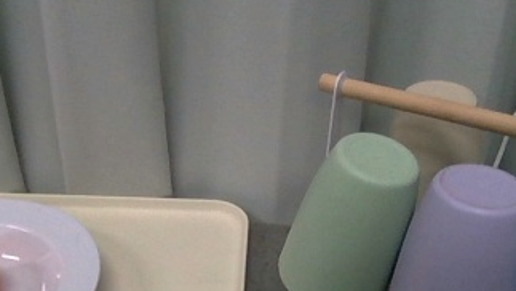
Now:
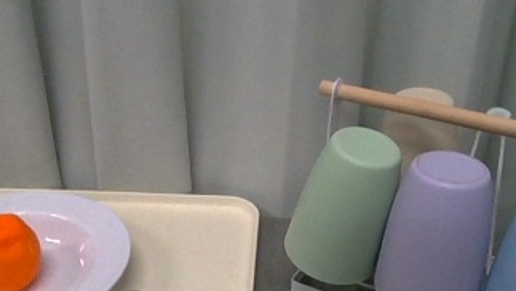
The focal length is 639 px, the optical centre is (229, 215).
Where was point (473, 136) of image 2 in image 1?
[500, 140]
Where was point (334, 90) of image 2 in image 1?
[337, 86]
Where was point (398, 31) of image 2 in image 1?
[407, 13]
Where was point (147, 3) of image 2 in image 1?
out of view
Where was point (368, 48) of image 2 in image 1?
[372, 33]
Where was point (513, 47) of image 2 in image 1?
out of view
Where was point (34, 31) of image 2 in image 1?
out of view
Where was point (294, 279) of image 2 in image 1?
out of view
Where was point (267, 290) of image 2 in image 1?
out of view
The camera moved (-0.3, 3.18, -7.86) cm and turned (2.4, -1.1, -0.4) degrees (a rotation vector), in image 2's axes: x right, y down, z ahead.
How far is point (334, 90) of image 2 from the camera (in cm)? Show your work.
In image 1: (337, 86)
Lens distortion: small
Corrected for the turn = (337, 86) rotated by (-2.4, 1.1, 0.4) degrees = (350, 114)
Shift in y = 114 − 90 = 24 px
Pixels from centre = 114 − 215 = -101 px
Depth = (focal length × move down − pixels from centre × move ahead) ÷ shift = (639 × 3.18 − (-101) × (-7.86)) ÷ 24 = (2032.02 − 793.86) ÷ 24 = 1238.16 ÷ 24 = 51.6 cm
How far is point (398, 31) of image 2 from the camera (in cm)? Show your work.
In image 1: (407, 13)
Lens distortion: small
Corrected for the turn = (407, 13) rotated by (-2.4, 1.1, 0.4) degrees = (419, 42)
Shift in x = 419 − 398 = 21 px
Pixels from centre = 419 − 229 = 190 px
Depth = (focal length × move right − pixels from centre × move ahead) ÷ shift = (639 × (-0.3) − 190 × (-7.86)) ÷ 21 = (-191.7 − (-1493.4)) ÷ 21 = 1301.7 ÷ 21 = 62.0 cm
